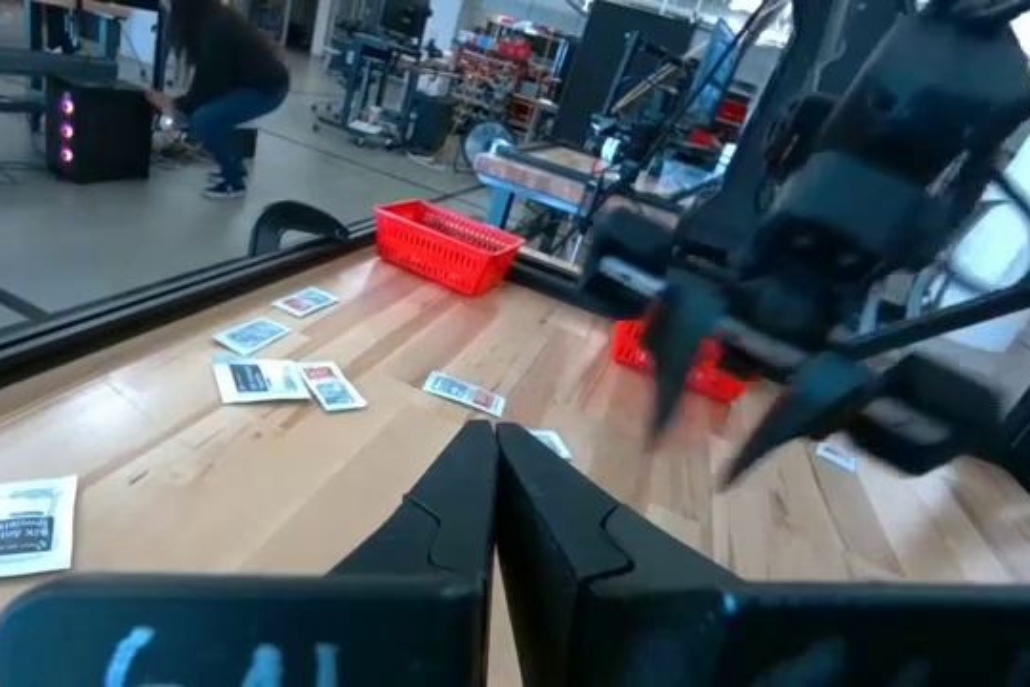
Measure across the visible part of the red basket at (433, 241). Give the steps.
True size ≈ 15.3 cm
Edge pixels: (376, 220), (505, 271)
Size in pixels = sqrt((505 - 376)^2 + (271 - 220)^2) = 139 px
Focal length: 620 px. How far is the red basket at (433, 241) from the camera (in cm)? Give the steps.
Distance from the camera = focal length * true size / size in pixels = 620 * 15.3 / 139 = 68.2 cm
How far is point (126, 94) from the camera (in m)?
2.860
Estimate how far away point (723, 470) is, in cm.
47.0
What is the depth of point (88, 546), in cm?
26.4
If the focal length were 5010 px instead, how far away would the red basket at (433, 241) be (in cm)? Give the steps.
Distance from the camera = focal length * true size / size in pixels = 5010 * 15.3 / 139 = 551.5 cm
